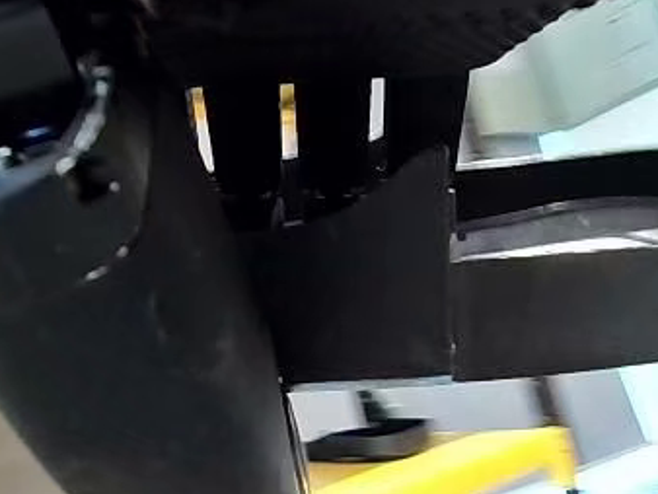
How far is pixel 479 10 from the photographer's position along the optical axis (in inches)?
2.75

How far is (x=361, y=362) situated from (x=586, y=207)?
0.324 feet

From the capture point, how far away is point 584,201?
0.587ft

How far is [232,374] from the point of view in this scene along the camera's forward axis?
8.0 centimetres

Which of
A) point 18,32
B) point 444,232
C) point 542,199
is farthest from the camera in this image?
point 542,199

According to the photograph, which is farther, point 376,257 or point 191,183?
point 376,257

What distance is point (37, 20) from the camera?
5.4cm

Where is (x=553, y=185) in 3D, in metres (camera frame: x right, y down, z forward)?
(0.069, -0.019, 0.191)

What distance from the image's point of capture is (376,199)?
9.3 cm

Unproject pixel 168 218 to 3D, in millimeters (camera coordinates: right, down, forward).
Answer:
(-18, -3, 66)

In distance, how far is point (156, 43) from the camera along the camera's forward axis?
68 mm

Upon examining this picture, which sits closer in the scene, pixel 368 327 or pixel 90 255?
pixel 90 255

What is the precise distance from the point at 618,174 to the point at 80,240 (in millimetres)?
186

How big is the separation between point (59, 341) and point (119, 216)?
1.8cm

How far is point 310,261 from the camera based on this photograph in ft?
0.316

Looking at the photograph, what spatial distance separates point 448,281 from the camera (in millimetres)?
100

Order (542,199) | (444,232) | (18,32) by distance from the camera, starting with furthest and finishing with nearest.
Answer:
(542,199), (444,232), (18,32)

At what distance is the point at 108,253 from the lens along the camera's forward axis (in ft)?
0.203

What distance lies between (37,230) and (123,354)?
20 mm

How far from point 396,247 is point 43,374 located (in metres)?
0.055

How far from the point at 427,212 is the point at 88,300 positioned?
2.08 inches

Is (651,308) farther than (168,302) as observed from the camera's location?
Yes

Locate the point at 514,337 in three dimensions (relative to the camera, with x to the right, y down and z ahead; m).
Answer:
(0.033, 0.016, 0.108)
